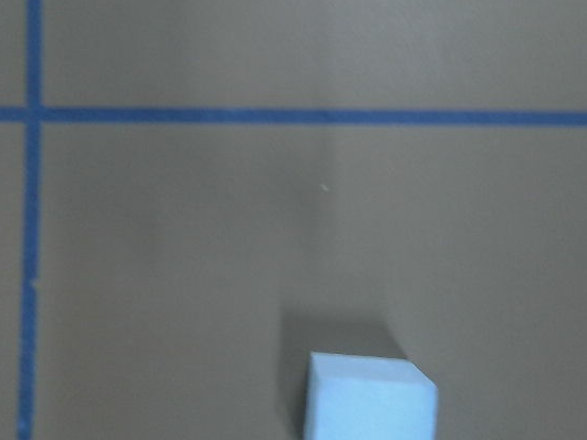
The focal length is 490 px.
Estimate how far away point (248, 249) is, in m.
0.309
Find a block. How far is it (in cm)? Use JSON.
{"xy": [372, 406], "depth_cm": 24.9}
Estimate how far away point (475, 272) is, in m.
0.313
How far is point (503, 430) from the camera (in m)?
0.307
